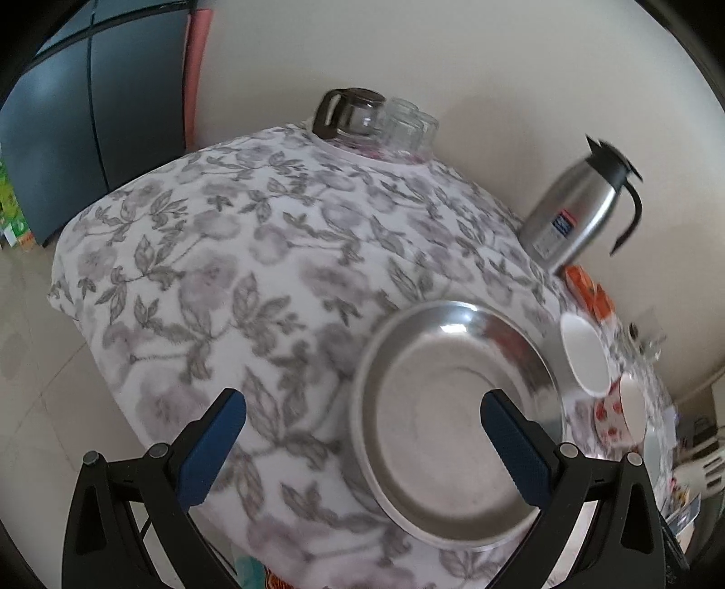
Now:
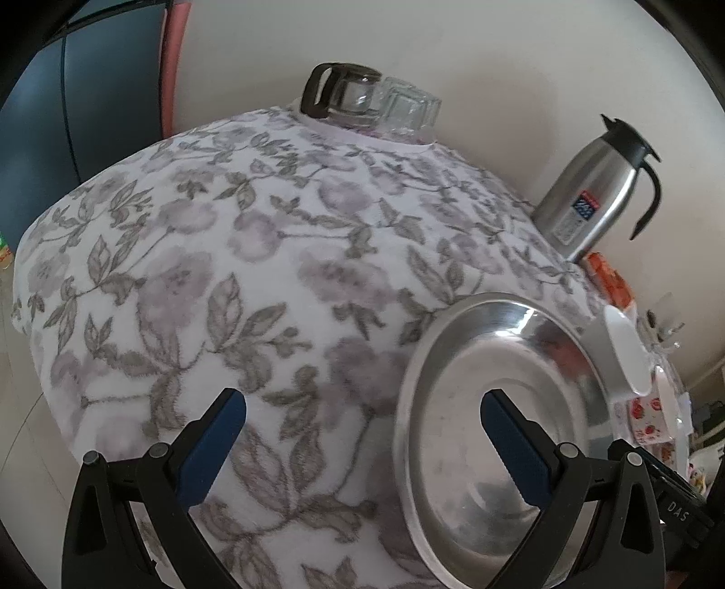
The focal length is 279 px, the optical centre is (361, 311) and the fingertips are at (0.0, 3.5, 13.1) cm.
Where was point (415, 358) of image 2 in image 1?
[368, 346]
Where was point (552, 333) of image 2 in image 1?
[507, 334]
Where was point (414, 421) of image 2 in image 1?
[370, 393]
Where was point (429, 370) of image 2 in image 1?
[384, 355]
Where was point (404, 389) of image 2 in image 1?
[358, 371]
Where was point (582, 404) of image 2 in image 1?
[534, 398]
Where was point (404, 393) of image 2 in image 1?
[358, 374]
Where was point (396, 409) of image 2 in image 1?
[353, 385]
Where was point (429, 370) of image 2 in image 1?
[385, 355]
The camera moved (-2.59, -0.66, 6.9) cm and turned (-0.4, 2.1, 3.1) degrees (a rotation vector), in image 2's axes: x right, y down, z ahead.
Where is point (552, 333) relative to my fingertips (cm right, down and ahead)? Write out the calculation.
Match in image 1: (507, 334)
Lens distortion: too large to triangulate
Depth by eye ≈ 21.2 cm
Right of the camera ≈ 17.6 cm
Down from the camera ≈ 2.0 cm
Offset = (right, down, depth) - fingertips = (17.6, 2.0, 21.2) - (0.0, 3.5, 13.1) = (17.6, -1.5, 8.1) cm
Between the fingers? no
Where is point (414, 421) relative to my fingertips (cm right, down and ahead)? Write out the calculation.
Match in image 1: (370, 393)
Lens distortion: small
Corrected for the turn = (370, 393) rotated by (0.4, -2.1, -3.1) degrees = (364, 390)
Shift in x = 364 - 414 = -50 px
Pixels from centre = 364 - 361 = 3 px
Depth = (focal length · move right - pixels from centre · move ahead) / shift = (279 · (-2.59) - 3 · 6.9) / (-50) = (-722.61 - 20.7) / (-50) = -743.31 / (-50) = 14.9 cm
Right of the camera ≈ 3.1 cm
Down from the camera ≈ 6.3 cm
Offset = (right, down, depth) - fingertips = (3.1, 6.3, 14.9) - (0.0, 3.5, 13.1) = (3.1, 2.8, 1.8) cm
Between the fingers? no
